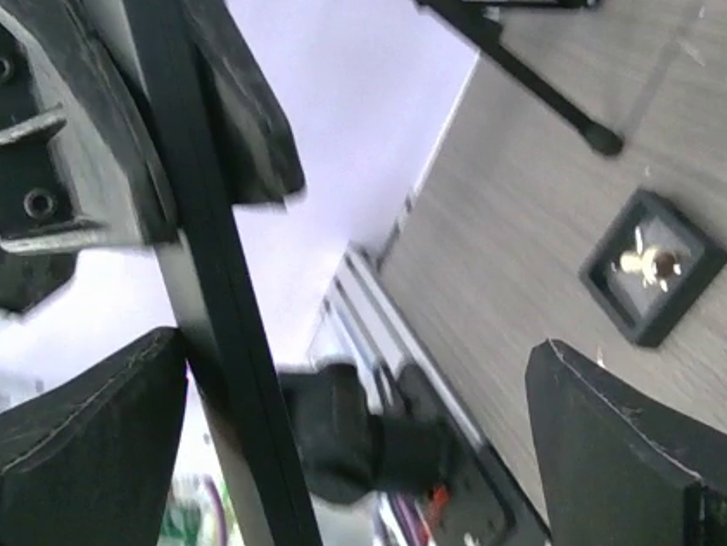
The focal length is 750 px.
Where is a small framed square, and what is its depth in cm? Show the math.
Position in the image: (655, 263)
Endpoints: (608, 315), (686, 220)
Size in the image = sqrt((686 - 608)^2 + (315 - 220)^2) = 123 px
Physical size: about 7.0 cm
Distance = focal length * physical size / size in the image = 750 * 7.0 / 123 = 42.7 cm
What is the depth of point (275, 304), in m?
0.84
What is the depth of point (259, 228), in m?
0.79
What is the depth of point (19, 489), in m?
0.08
